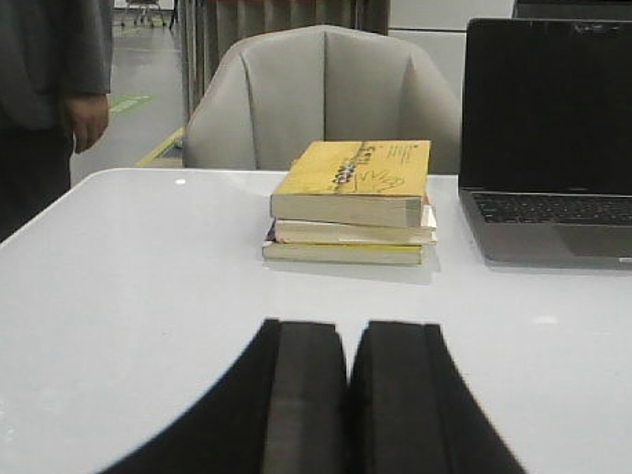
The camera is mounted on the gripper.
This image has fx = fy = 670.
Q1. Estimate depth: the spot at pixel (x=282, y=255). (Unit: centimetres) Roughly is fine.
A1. 65 centimetres

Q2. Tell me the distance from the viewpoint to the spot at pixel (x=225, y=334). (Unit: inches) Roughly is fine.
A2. 21 inches

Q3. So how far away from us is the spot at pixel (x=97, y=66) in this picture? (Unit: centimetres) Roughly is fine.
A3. 106 centimetres

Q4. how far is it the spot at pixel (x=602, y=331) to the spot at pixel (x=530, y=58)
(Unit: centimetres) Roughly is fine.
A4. 39 centimetres

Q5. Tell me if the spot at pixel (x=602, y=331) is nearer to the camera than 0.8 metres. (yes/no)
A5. yes

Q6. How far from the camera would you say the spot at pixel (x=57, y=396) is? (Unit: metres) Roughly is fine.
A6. 0.45 metres

